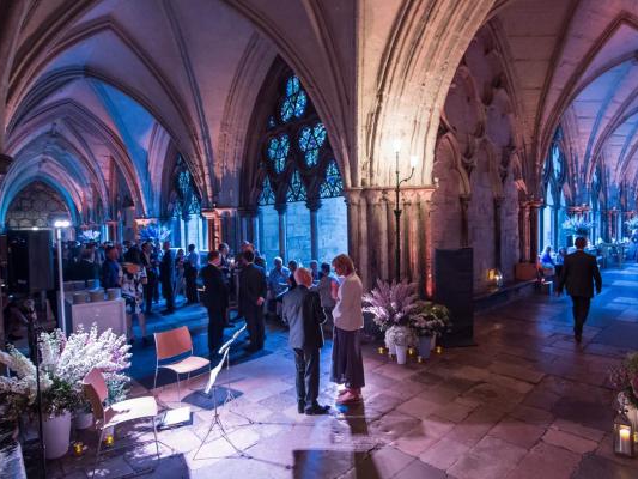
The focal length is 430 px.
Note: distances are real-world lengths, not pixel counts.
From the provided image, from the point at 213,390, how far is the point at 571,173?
16252mm

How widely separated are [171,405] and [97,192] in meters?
21.2

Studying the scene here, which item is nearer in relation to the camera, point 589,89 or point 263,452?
point 263,452

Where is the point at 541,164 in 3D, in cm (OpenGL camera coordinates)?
(617, 207, -1159)

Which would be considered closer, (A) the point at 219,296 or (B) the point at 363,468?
(B) the point at 363,468

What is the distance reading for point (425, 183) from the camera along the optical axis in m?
7.42

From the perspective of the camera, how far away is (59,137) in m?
18.8

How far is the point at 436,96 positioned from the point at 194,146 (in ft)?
23.0

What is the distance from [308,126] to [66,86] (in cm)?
800

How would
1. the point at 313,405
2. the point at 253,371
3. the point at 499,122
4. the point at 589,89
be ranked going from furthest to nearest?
1. the point at 589,89
2. the point at 499,122
3. the point at 253,371
4. the point at 313,405

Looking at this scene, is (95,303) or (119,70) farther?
(119,70)

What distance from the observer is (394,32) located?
664 centimetres

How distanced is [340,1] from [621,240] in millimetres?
21874

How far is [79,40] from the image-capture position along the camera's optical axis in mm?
8813

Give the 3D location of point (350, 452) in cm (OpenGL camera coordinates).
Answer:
(26, -177, -356)

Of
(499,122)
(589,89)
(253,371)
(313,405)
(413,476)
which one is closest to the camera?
(413,476)

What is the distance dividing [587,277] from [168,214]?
14.5 meters

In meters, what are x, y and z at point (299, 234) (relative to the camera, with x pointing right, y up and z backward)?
(-0.49, 0.15, -11.48)

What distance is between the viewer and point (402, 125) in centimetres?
726

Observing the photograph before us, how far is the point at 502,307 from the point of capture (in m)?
9.39

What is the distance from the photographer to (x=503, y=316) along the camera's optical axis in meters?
8.42

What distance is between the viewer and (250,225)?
1227 centimetres

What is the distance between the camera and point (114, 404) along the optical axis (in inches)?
148
